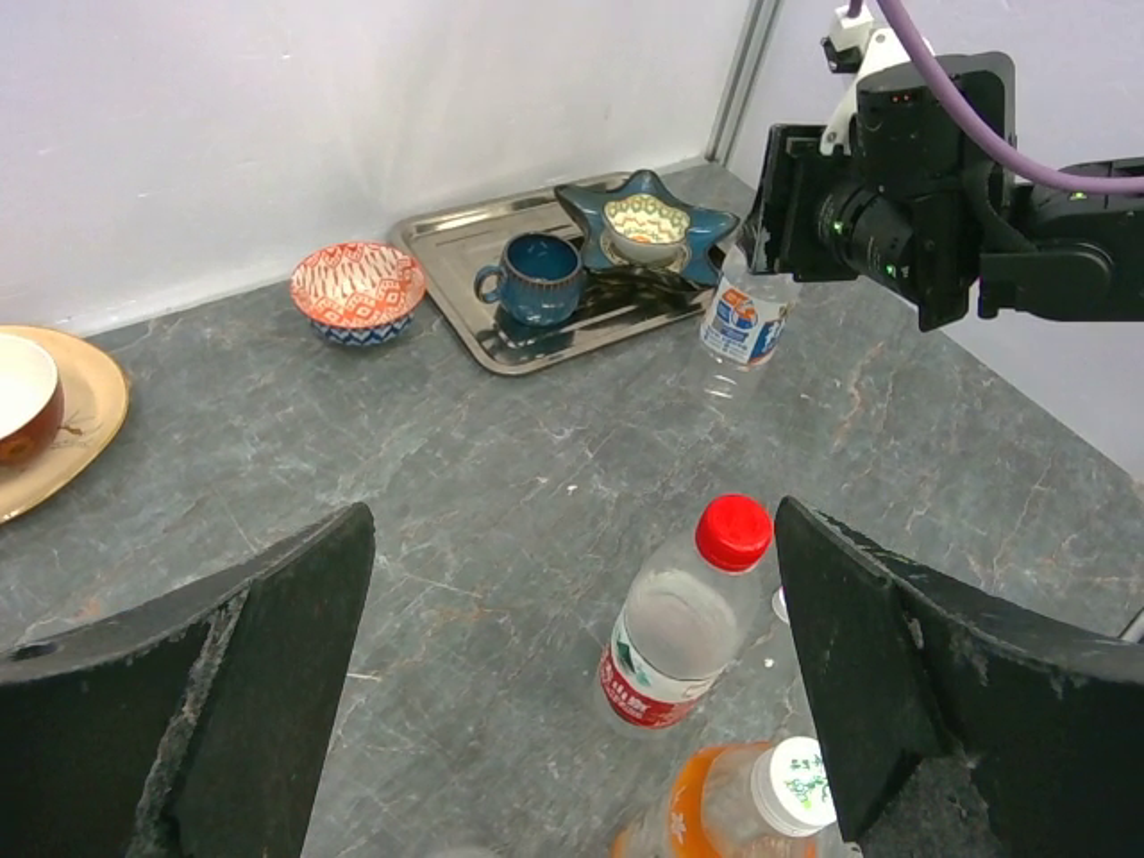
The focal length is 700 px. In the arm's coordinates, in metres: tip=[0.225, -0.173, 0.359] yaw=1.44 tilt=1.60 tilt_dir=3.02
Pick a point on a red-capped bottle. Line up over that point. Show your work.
Red-capped bottle: at (692, 603)
Spot straight below the gripper: (499, 850)
Gap right in the image ≈ 0.078 m
Gap up in the image ≈ 0.075 m
Image right, in the arm's axes = (cos(yaw), sin(yaw)) = (cos(1.44), sin(1.44)) = (0.130, 0.991)
Image up, in the arm's axes = (-sin(yaw), cos(yaw)) = (-0.991, 0.130)
Move = gap right × image right + gap up × image up = 0.078 × (0.130, 0.991) + 0.075 × (-0.991, 0.130) = (-0.064, 0.087) m
New position = tip + move = (0.225, -0.173) + (-0.064, 0.087) = (0.161, -0.086) m
Distance to move = √((-0.064)² + 0.087²) = 0.108 m
Already lined up (within 0.02 m)? 0.108 ≥ 0.02, so no
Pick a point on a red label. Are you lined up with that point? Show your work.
Red label: at (649, 714)
Spot straight below the gripper: (499, 850)
Gap right in the image ≈ 0.080 m
Gap up in the image ≈ 0.061 m
Image right, in the arm's axes = (cos(yaw), sin(yaw)) = (cos(1.44), sin(1.44)) = (0.130, 0.991)
Image up, in the arm's axes = (-sin(yaw), cos(yaw)) = (-0.991, 0.130)
Move = gap right × image right + gap up × image up = 0.080 × (0.130, 0.991) + 0.061 × (-0.991, 0.130) = (-0.050, 0.087) m
New position = tip + move = (0.225, -0.173) + (-0.050, 0.087) = (0.175, -0.086) m
Distance to move = √((-0.050)² + 0.087²) = 0.100 m
Lined up (within 0.02 m)? 0.100 ≥ 0.02, so no
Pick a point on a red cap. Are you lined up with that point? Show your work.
Red cap: at (737, 531)
Spot straight below the gripper: (499, 850)
Gap right in the image ≈ 0.086 m
Gap up in the image ≈ 0.083 m
Image right, in the arm's axes = (cos(yaw), sin(yaw)) = (cos(1.44), sin(1.44)) = (0.130, 0.991)
Image up, in the arm's axes = (-sin(yaw), cos(yaw)) = (-0.991, 0.130)
Move = gap right × image right + gap up × image up = 0.086 × (0.130, 0.991) + 0.083 × (-0.991, 0.130) = (-0.071, 0.096) m
New position = tip + move = (0.225, -0.173) + (-0.071, 0.096) = (0.154, -0.077) m
Distance to move = √((-0.071)² + 0.096²) = 0.119 m
Lined up (within 0.02 m)? 0.119 ≥ 0.02, so no
